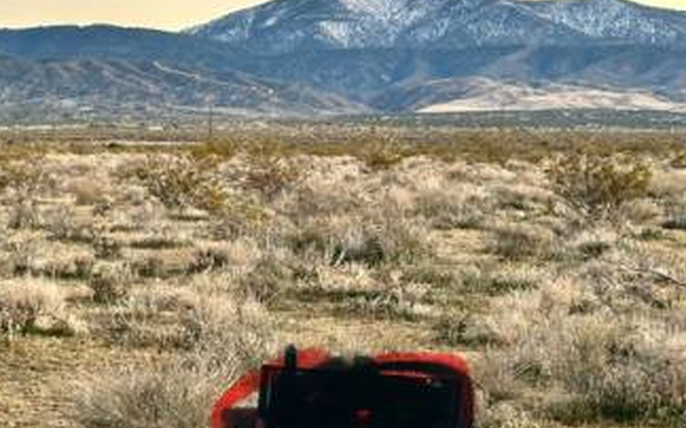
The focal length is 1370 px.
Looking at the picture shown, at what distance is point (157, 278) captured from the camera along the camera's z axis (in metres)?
17.6

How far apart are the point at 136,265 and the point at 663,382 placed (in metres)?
9.91

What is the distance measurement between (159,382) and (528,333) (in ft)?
15.4

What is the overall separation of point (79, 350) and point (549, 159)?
37016 millimetres

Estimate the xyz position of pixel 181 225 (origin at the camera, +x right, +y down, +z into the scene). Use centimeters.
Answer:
(-303, 22, 2559)

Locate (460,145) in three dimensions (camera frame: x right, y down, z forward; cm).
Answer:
(594, -346, 7043)

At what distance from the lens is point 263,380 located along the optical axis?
5.76 meters

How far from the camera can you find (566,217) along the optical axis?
87.3ft

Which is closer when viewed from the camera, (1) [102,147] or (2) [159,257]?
(2) [159,257]

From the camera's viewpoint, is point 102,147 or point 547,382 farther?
point 102,147

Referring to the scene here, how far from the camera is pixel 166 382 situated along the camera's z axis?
905 cm

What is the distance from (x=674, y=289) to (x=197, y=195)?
1374 centimetres

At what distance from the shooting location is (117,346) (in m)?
13.0

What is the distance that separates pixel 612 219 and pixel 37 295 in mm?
13823

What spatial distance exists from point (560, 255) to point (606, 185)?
6561 millimetres

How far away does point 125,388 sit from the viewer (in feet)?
29.3

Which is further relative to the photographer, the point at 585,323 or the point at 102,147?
the point at 102,147

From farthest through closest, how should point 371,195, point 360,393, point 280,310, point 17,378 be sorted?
point 371,195, point 280,310, point 17,378, point 360,393

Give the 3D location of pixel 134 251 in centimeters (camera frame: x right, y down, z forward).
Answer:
(-322, 57, 2108)

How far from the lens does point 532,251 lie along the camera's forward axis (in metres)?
21.4

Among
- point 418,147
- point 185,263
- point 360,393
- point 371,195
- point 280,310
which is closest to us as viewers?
point 360,393

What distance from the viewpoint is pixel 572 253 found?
20745 millimetres

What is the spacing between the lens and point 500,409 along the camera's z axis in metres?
10.2
